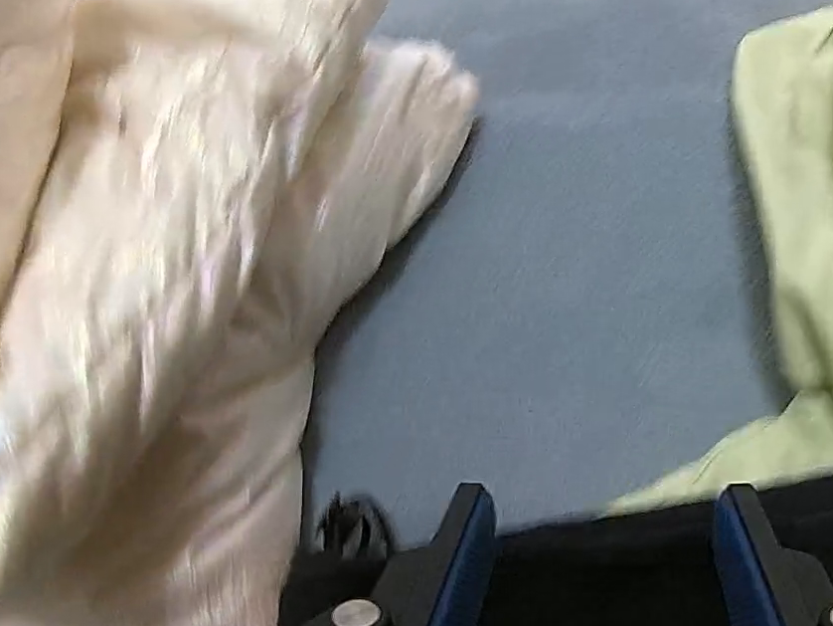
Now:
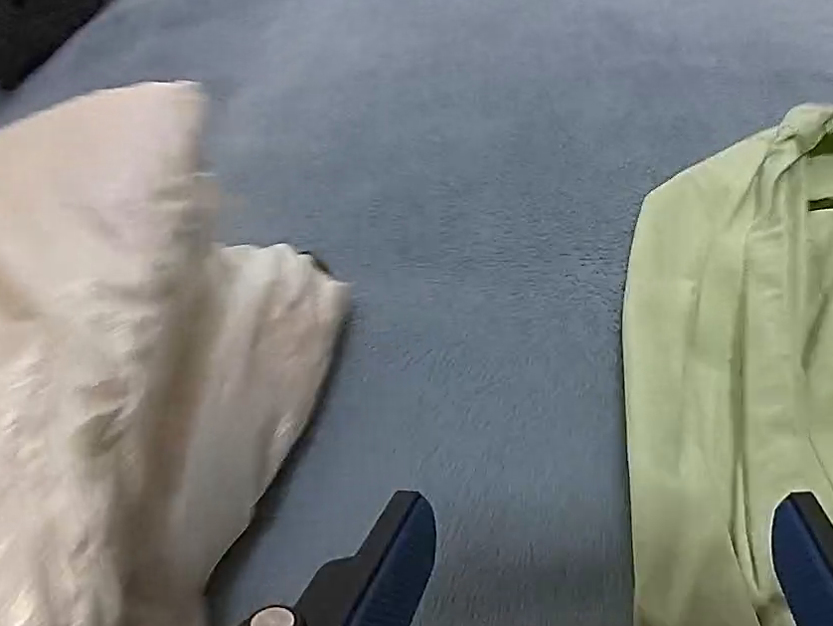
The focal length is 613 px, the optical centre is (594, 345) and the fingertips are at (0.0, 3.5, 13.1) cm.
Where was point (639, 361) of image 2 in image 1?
[752, 144]
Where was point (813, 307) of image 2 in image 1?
out of view
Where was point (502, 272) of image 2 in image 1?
[620, 89]
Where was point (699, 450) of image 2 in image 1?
[812, 205]
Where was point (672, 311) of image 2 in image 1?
[774, 114]
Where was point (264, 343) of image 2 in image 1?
[414, 103]
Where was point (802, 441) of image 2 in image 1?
out of view
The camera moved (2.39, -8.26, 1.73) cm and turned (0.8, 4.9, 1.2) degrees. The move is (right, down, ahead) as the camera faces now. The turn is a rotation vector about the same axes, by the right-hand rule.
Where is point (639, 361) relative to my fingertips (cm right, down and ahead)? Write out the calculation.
In image 1: (752, 144)
Lens distortion: too large to triangulate
Estimated depth ~ 18.8 cm
Right of the camera = (x - centre x) * depth / focal length = (639 - 594) * 18.8 / 613 = 1.4 cm
Down from the camera = (y - centre y) * depth / focal length = (361 - 345) * 18.8 / 613 = 0.5 cm
Offset = (right, down, depth) - fingertips = (1.4, 0.5, 18.8) - (0.0, 3.5, 13.1) = (1.4, -3.0, 5.7) cm
Would the fingertips close on that exact spot? no
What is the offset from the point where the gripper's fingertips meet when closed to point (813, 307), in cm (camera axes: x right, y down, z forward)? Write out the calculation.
In image 1: out of view, so can't triangulate
Estimated depth ~ 20.5 cm
Right of the camera ~ 7.7 cm
Down from the camera ~ -1.3 cm
Offset = (right, down, depth) - fingertips = (7.7, -1.3, 20.5) - (0.0, 3.5, 13.1) = (7.7, -4.8, 7.4) cm
Would the fingertips close on that exact spot? no
